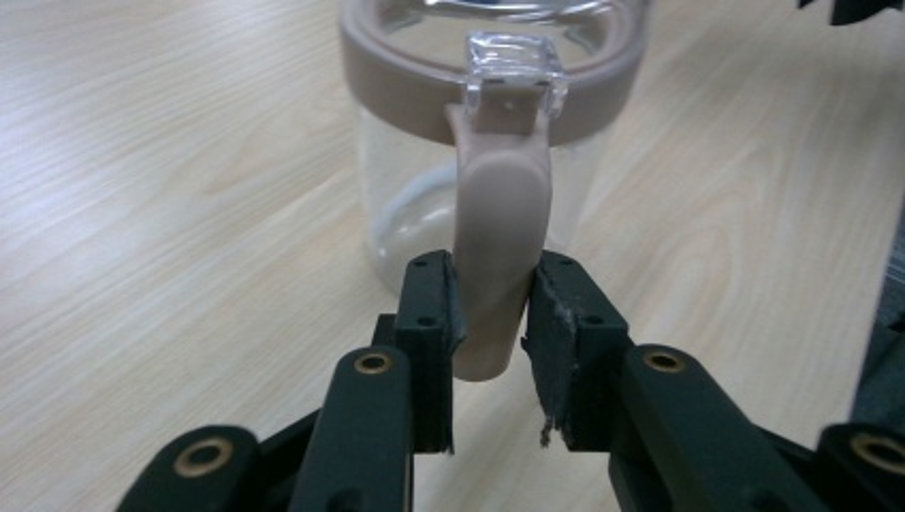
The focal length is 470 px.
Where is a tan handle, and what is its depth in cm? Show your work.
Position in the image: (504, 195)
Edges: (454, 243), (544, 241)
Size in the image = √((544 − 454)² + (243 − 241)²) = 90 px
Actual size ≈ 1.7 cm
Depth = focal length × actual size / size in the image = 470 × 1.7 / 90 = 8.9 cm
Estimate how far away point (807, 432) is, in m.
0.147
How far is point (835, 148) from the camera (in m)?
0.250
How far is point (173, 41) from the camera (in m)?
0.278
